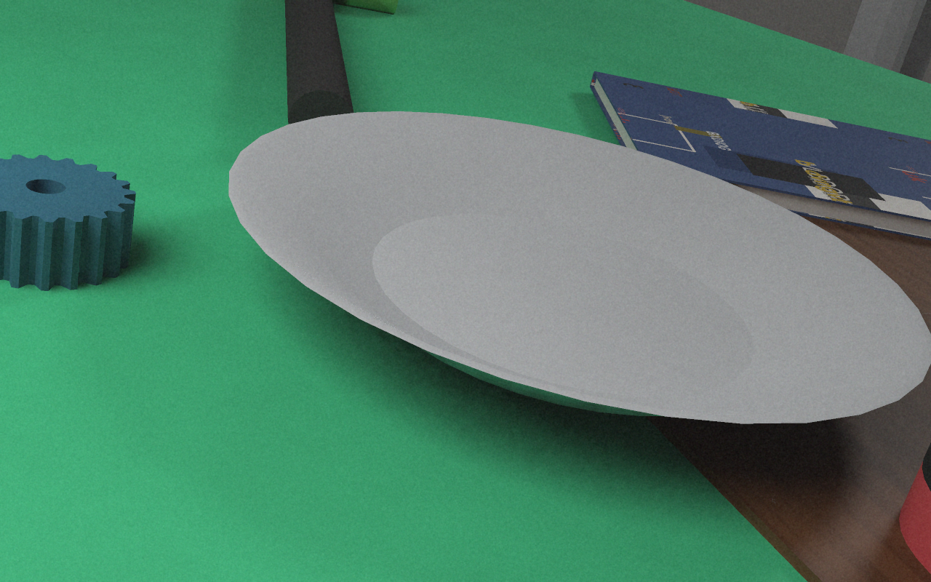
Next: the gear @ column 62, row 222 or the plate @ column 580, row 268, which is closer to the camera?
gear

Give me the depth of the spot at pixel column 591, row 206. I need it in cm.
40.6

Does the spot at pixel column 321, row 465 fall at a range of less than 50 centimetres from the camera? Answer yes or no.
Yes

